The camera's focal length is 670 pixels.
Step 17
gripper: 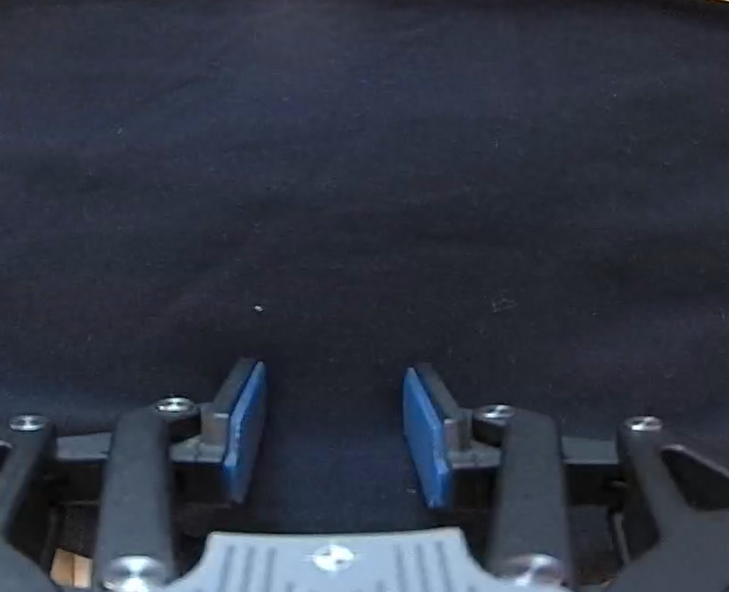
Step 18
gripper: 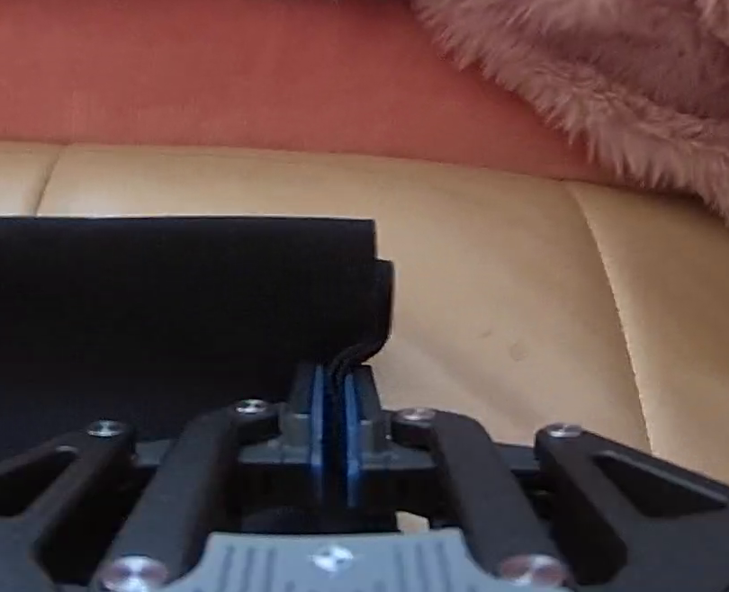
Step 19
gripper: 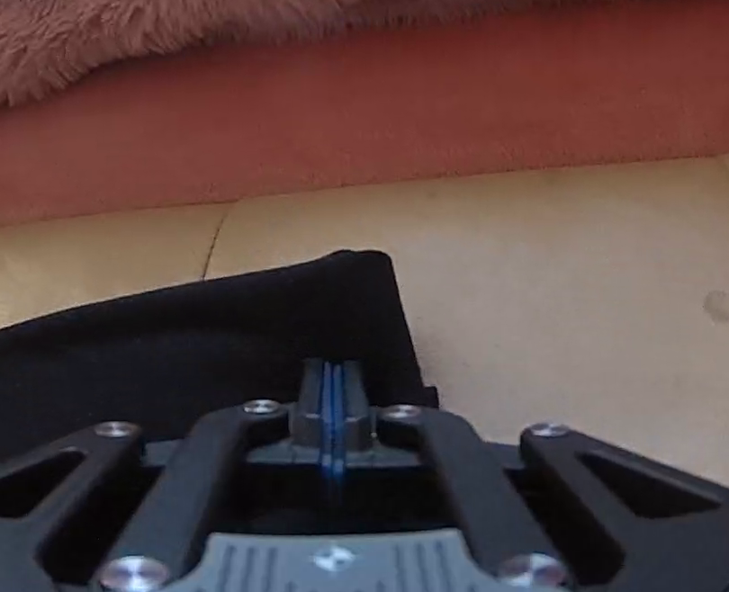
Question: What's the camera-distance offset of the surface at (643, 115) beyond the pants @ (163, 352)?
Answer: About 0.05 metres further away.

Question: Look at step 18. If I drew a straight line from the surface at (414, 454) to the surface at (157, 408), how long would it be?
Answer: The distance is about 0.08 metres.

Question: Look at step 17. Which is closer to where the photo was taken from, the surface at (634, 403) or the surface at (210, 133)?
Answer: The surface at (634, 403), by the look of it.

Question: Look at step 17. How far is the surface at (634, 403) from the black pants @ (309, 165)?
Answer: Best guess: 0.11 metres.

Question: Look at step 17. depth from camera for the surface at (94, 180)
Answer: 0.17 metres or so.

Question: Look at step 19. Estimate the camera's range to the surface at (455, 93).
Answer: Somewhere near 0.25 metres.

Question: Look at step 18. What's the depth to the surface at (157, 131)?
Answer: It's about 0.22 metres away.

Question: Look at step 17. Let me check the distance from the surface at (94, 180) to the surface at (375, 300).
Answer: Around 0.08 metres.

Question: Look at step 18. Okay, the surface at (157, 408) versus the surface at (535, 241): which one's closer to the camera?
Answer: It looks like the surface at (157, 408) is nearer.

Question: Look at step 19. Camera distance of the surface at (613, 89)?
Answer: About 0.24 metres from the camera.

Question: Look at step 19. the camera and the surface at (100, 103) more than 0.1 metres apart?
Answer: yep

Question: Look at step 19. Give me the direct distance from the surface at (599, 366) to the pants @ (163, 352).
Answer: Roughly 0.12 metres in a straight line.

